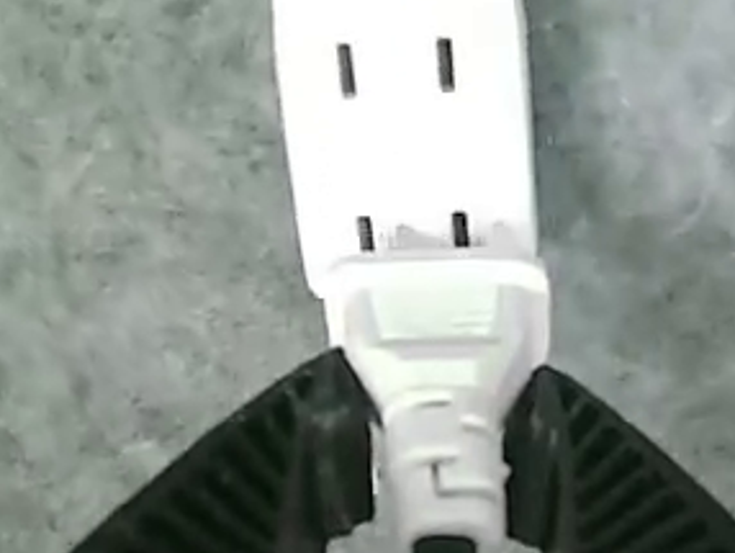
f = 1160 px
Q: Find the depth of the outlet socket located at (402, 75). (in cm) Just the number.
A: 13.4
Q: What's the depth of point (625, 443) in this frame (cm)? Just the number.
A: 11.6
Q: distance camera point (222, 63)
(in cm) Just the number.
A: 16.5
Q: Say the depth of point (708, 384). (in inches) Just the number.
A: 7.2
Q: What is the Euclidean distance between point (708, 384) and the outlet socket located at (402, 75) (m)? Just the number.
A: 0.081
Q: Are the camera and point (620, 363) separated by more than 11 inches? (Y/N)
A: N
